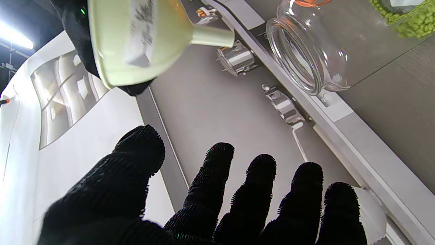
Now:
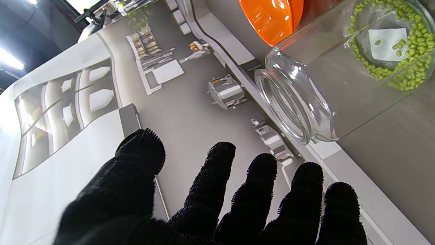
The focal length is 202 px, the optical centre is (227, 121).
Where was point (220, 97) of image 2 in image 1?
[229, 64]
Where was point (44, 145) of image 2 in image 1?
[63, 118]
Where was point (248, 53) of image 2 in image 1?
[257, 16]
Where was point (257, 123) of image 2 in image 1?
[267, 88]
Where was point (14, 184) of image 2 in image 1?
[40, 154]
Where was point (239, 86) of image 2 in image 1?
[249, 52]
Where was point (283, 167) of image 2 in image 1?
[294, 130]
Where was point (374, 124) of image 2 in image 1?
[388, 80]
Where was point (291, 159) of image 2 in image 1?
[301, 123]
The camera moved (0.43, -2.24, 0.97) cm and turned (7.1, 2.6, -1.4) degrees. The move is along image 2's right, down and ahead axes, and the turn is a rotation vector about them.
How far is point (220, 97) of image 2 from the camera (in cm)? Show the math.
Same point in image 1: (229, 64)
Lens distortion: small
With the camera's turn undone = (229, 64) rotated by (-7.1, -2.6, 1.4) degrees = (221, 90)
Parallax in y = 90 - 97 = -7 px, too small to triangulate
Estimated depth ≈ 60.8 cm
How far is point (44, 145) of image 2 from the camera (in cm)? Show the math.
Same point in image 1: (63, 118)
Lens distortion: small
With the camera's turn undone = (63, 118) rotated by (-7.1, -2.6, 1.4) degrees = (46, 139)
Parallax in y = 139 - 145 = -6 px, too small to triangulate
Estimated depth ≈ 66.3 cm
